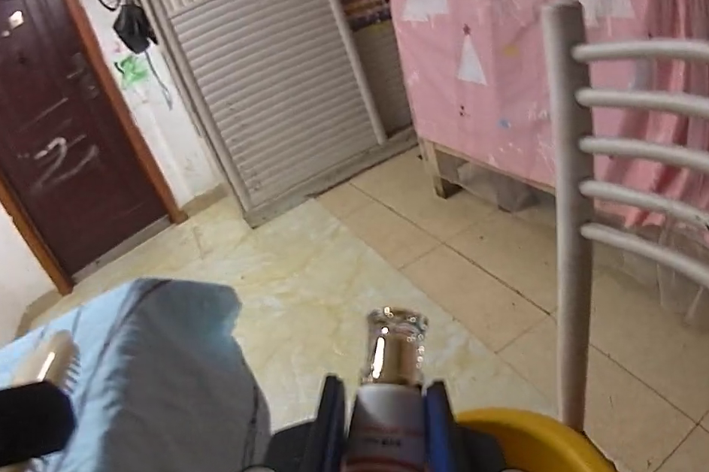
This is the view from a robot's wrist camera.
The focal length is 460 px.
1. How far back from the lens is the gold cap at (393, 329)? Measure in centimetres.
12.4 centimetres.
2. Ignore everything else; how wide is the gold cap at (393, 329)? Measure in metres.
0.015 metres.
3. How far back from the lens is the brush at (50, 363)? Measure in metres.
0.110 metres.
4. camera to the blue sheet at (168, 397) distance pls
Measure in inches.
11.0 inches.
